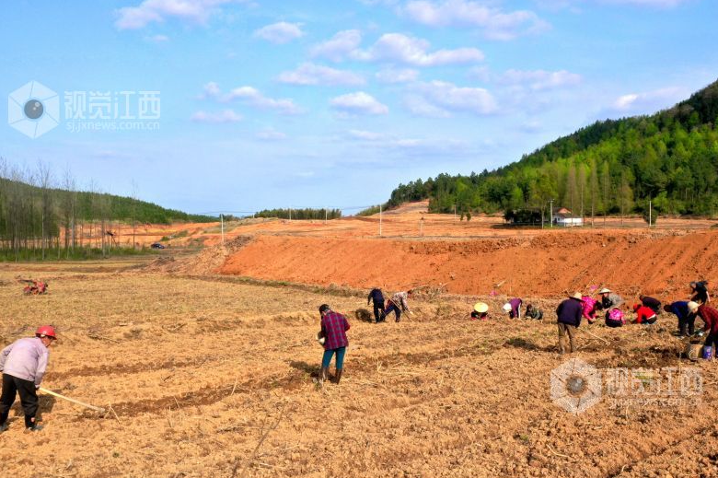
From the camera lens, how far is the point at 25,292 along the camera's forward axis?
24.7 metres

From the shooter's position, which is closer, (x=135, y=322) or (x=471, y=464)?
(x=471, y=464)

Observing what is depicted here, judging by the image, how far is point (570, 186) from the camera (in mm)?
63896

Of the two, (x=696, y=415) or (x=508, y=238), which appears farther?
(x=508, y=238)

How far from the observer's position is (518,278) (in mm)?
25299

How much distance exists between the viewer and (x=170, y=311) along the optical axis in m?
19.6

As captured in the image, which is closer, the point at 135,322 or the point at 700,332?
the point at 700,332

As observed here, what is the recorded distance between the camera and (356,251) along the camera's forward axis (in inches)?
1321

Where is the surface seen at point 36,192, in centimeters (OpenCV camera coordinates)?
(-2914, -423, 5655)

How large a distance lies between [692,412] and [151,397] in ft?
25.3

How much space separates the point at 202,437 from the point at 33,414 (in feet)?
7.42

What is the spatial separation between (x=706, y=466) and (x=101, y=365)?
10064mm

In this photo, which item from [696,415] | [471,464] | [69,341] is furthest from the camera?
[69,341]

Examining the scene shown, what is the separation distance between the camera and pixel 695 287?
13192 millimetres

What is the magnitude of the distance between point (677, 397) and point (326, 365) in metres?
5.27

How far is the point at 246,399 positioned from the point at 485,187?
228ft

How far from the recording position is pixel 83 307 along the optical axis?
20.7 metres

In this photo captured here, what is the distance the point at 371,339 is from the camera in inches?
568

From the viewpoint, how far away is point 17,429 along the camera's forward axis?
8088 mm

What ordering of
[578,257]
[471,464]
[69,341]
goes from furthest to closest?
[578,257], [69,341], [471,464]

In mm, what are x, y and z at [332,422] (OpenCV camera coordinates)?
(-346, 2416, 8230)

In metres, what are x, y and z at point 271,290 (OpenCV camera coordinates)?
(-3.89, 2.29, 27.67)

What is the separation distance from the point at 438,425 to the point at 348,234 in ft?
128
